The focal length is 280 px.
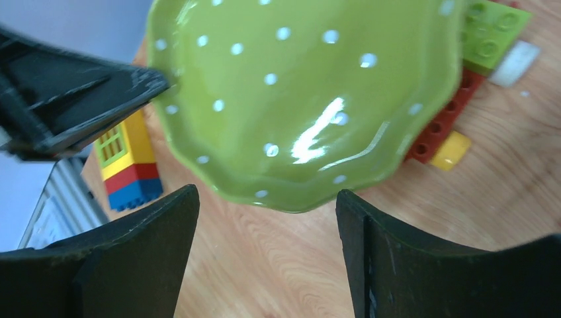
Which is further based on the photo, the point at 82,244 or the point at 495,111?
the point at 495,111

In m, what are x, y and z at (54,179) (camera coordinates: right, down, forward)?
(-0.372, 0.037, 0.468)

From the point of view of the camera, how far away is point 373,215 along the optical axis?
0.099 m

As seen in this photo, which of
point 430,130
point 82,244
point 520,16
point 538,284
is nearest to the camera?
point 538,284

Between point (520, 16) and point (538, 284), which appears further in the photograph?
point (520, 16)

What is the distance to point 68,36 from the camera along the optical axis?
0.353 m

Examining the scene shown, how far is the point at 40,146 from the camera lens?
162 mm

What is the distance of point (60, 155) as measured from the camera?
0.188 m

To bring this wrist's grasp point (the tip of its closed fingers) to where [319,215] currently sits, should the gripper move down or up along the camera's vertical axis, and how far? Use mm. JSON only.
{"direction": "down", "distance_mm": 34}

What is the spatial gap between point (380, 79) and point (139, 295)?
5.59 inches

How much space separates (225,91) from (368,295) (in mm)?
149

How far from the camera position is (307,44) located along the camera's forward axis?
162 mm

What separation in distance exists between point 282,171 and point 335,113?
0.047 m

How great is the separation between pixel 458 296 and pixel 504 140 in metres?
0.187

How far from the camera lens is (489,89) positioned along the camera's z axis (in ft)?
0.634

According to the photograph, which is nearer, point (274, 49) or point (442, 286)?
point (442, 286)

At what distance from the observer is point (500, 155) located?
19.1 cm

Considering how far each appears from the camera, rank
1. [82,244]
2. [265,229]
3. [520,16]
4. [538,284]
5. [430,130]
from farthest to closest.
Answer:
[265,229] > [430,130] > [520,16] > [82,244] > [538,284]

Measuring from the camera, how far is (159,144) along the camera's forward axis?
1.143 feet

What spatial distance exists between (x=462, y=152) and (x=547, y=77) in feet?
0.235

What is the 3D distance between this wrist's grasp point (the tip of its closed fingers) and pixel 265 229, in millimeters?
141

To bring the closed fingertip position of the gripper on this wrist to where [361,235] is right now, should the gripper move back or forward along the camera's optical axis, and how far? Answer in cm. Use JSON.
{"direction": "back", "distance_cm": 4.8}

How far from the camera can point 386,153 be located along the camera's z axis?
14.3 centimetres

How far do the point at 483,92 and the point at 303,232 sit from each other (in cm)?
17.8

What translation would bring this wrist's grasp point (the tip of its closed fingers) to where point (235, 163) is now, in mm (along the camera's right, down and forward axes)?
(-22, -14, 41)

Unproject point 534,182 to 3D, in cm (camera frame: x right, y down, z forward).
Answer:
(16.8, 1.6, 18.3)

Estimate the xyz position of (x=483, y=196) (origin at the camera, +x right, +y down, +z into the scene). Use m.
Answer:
(0.144, 0.027, 0.196)
